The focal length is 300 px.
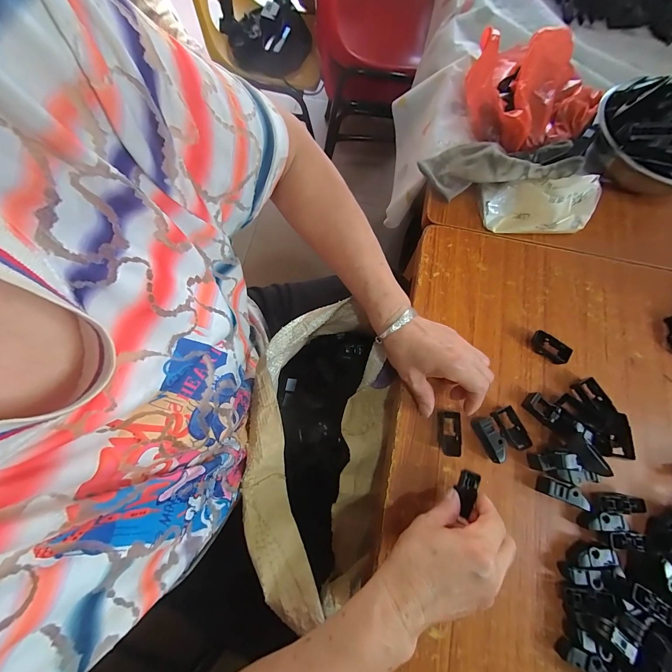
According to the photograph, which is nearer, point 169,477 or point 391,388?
point 169,477

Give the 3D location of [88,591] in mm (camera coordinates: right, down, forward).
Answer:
(-141, 146, 171)

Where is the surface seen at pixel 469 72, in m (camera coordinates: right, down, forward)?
(0.219, -0.432, 0.489)

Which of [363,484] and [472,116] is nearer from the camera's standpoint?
[363,484]

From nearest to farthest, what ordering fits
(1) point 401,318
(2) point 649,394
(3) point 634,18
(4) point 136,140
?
1. (4) point 136,140
2. (1) point 401,318
3. (2) point 649,394
4. (3) point 634,18

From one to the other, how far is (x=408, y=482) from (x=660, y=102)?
0.62m

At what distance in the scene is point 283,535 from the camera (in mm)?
353

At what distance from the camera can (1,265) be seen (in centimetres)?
12.9

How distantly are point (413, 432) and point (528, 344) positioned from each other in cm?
19.8

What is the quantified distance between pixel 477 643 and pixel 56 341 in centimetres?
46.0

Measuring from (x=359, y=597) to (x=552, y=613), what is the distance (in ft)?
0.79

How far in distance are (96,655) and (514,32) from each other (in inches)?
38.84

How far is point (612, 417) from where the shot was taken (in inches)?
13.80

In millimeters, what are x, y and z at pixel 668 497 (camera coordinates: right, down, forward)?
(396, 192, 356)

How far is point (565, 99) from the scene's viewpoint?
46.9 centimetres

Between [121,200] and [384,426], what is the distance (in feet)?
1.28

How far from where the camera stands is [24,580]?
0.15m

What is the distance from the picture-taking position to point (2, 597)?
5.45 inches

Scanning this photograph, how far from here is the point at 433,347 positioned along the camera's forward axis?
31.8 cm

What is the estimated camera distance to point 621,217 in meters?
0.47

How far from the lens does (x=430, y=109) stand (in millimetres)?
538

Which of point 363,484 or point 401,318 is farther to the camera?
point 363,484

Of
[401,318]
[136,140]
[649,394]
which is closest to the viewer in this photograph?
[136,140]
